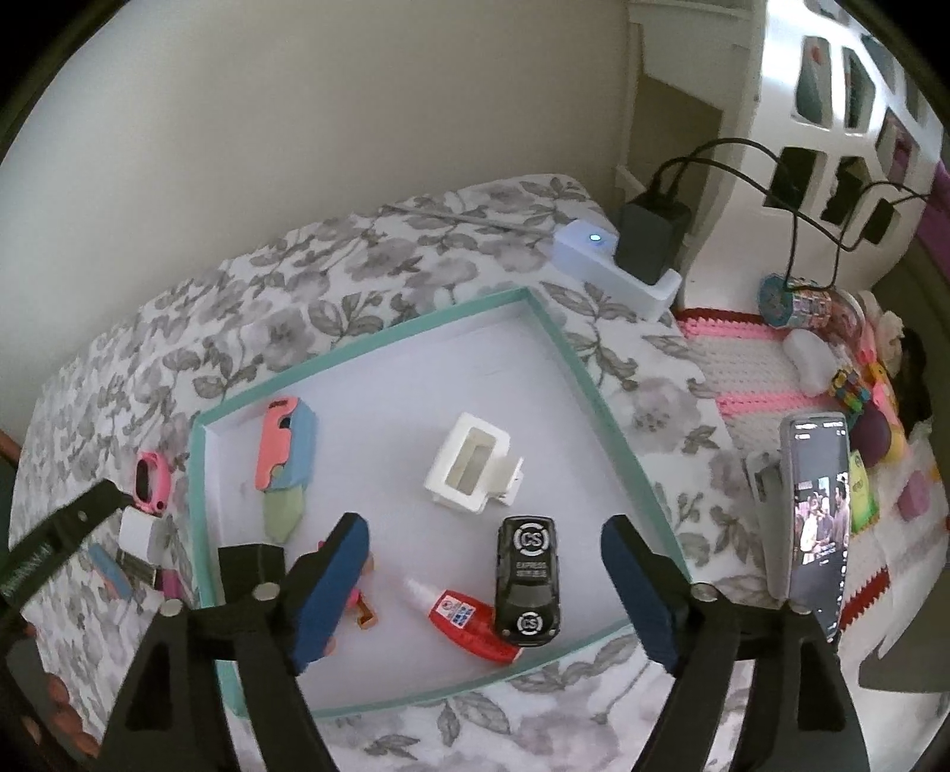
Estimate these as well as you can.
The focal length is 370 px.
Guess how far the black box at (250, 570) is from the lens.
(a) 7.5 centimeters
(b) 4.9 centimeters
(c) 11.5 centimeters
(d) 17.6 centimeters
d
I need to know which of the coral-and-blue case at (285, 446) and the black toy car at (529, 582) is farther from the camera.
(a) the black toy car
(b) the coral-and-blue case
b
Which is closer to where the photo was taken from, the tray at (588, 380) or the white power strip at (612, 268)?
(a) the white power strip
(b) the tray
b
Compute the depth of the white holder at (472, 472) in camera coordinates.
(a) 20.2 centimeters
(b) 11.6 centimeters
a
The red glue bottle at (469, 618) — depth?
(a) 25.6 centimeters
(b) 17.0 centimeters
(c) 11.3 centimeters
b
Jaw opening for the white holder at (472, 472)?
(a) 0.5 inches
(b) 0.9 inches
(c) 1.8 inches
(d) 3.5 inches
c
